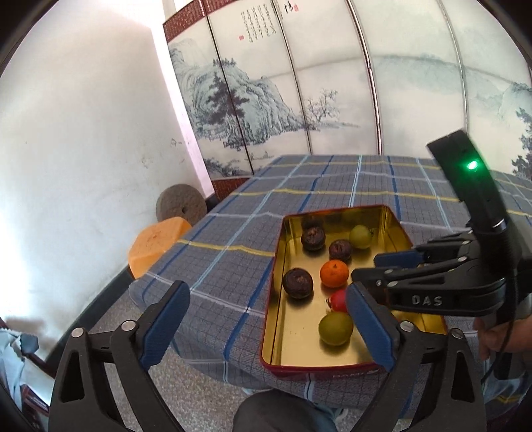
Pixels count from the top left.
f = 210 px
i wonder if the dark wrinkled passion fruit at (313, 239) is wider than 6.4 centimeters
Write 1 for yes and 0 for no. 0
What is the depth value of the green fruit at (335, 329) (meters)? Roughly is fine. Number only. 0.18
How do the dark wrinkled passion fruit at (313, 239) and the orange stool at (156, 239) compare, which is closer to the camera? dark wrinkled passion fruit
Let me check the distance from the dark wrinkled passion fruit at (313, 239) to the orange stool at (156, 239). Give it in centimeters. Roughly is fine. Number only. 79
